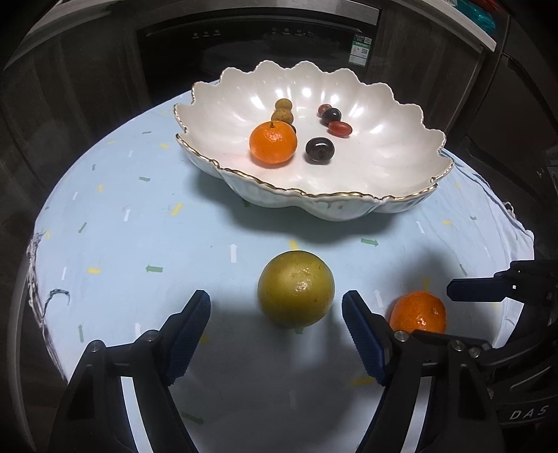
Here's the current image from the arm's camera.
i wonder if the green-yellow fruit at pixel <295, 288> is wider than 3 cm yes
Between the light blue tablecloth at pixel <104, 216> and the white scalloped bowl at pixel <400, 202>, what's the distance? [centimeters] 26.7 cm
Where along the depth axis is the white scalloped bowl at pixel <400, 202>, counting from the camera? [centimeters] 12.5 cm
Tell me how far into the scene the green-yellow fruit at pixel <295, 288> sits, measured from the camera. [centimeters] 11.1 cm
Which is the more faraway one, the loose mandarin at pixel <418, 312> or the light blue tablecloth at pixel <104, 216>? the light blue tablecloth
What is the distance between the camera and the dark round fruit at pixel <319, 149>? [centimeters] 19.5 cm
